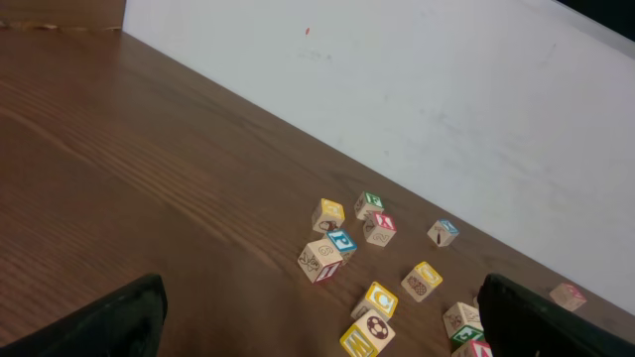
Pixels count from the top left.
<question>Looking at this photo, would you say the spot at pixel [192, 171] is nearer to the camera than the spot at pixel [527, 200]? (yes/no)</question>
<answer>Yes.</answer>
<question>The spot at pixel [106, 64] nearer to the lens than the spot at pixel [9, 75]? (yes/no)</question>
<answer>No.</answer>
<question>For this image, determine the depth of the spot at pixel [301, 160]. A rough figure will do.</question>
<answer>532 millimeters.</answer>
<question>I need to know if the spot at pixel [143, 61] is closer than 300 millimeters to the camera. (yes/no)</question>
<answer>No.</answer>
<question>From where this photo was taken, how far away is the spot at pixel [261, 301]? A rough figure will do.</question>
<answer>285 millimeters.</answer>
